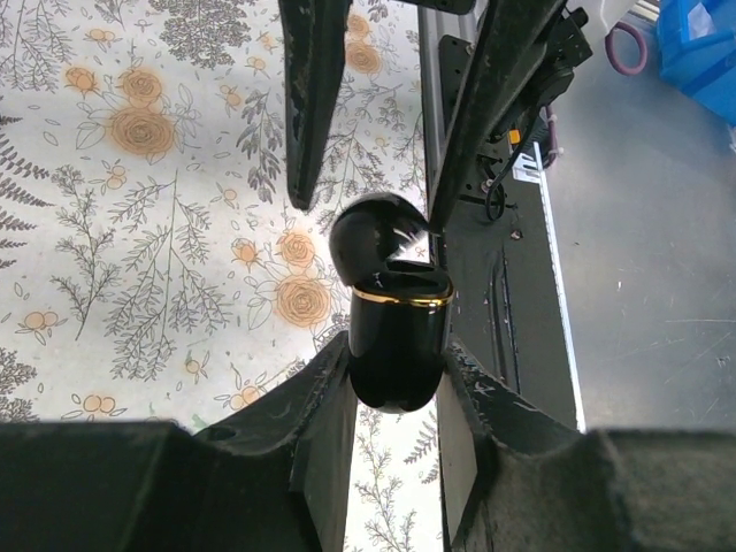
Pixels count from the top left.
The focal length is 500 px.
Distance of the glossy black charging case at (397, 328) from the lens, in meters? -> It's about 0.100 meters away.
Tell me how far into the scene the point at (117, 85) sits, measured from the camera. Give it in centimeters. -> It's about 38.3 centimeters away.
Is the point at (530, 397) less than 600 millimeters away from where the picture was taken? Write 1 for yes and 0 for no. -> 1
